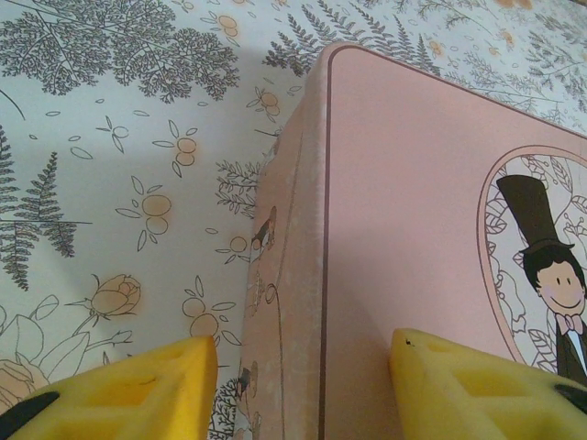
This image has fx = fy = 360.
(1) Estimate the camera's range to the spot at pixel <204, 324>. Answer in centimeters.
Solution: 15.9 centimeters
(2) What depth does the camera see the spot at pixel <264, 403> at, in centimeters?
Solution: 11.6 centimeters
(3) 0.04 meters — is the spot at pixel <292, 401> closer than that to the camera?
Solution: nope
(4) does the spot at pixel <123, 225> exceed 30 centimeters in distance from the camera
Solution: nope
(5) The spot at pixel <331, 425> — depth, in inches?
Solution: 3.3 inches
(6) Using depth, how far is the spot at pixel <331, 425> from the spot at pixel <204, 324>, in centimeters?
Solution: 9.0 centimeters
